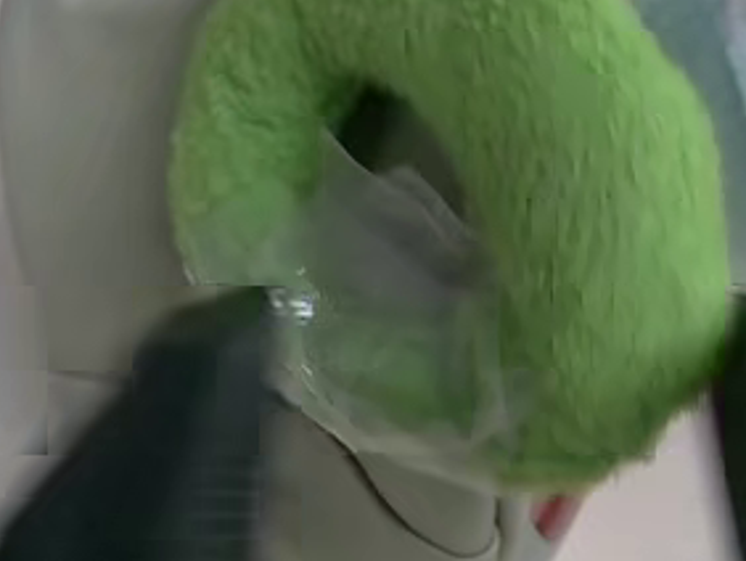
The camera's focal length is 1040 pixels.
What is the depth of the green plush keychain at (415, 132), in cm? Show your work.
Physical size ~ 6.1 cm
Edge pixels: (220, 1), (724, 338)
Apparent size = sqrt((724 - 220)**2 + (338 - 1)**2) = 606 px
Depth = focal length * physical size / apparent size = 1040 * 6.1 / 606 = 10.5 cm
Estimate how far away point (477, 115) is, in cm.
9.4
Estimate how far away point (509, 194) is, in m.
0.092
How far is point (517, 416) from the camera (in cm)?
9.4
